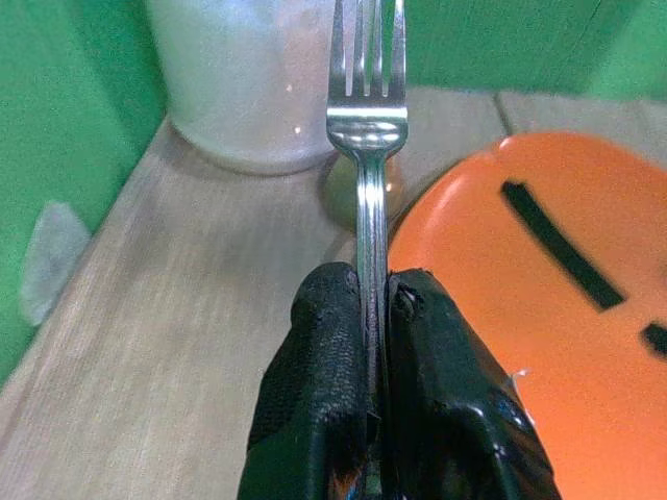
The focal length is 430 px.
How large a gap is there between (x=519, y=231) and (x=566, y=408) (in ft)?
0.305

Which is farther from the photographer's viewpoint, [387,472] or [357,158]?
[357,158]

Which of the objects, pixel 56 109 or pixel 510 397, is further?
pixel 56 109

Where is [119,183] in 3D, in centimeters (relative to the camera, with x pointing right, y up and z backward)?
(-11.7, 3.5, -22.7)

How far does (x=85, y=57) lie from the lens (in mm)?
181

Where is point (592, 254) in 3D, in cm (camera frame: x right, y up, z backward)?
(13.7, -0.3, -22.6)

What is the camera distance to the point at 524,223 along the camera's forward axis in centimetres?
23.4

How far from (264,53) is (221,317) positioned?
12.0 centimetres

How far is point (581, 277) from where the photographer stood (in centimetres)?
21.8

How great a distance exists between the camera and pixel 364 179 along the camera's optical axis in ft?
0.380

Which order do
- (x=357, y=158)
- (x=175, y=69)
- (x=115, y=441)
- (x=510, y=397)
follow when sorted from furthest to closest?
(x=175, y=69) → (x=115, y=441) → (x=357, y=158) → (x=510, y=397)

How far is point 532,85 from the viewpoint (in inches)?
12.00

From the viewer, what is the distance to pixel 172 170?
0.812 feet

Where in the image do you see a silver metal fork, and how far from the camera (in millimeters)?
(366, 125), 124 millimeters

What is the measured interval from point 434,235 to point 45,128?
0.575ft

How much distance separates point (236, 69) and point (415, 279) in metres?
0.149

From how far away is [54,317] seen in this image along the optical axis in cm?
18.8

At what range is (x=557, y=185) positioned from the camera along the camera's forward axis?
0.246 m
